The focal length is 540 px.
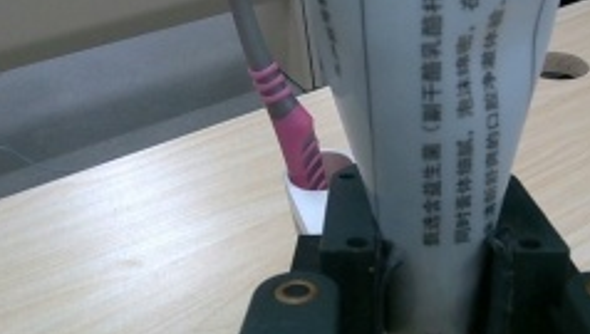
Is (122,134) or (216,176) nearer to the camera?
(216,176)

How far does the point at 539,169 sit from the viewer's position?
0.957 feet

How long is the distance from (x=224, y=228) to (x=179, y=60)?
1.94 metres

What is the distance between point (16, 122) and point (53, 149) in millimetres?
275

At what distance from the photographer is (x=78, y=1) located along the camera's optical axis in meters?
1.40

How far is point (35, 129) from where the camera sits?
185.2 centimetres

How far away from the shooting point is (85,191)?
34.8cm

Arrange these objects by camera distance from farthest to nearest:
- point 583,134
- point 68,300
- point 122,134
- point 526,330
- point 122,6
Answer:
point 122,134
point 122,6
point 583,134
point 68,300
point 526,330

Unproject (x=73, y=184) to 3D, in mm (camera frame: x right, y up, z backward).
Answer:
(-135, -11, -357)

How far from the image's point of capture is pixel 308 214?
135mm

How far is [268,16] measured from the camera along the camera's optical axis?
69.43 inches

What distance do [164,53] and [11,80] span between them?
0.57 metres

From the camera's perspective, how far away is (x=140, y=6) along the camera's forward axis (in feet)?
4.80

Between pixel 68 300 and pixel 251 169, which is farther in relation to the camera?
pixel 251 169

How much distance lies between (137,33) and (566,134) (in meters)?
1.36

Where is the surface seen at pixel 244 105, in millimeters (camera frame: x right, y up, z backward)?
(-155, 199, -1778)

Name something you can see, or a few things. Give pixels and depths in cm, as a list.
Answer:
- white toothpaste tube [447,70]: 5.5 cm

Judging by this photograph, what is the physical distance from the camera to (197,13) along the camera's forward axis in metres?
1.53
